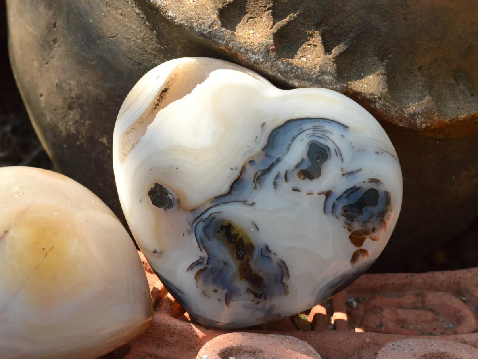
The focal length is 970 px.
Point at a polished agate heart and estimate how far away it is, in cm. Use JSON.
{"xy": [252, 190], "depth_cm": 29.4}
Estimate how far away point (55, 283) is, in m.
0.28
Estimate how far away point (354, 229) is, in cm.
29.4
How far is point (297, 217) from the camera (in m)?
0.29
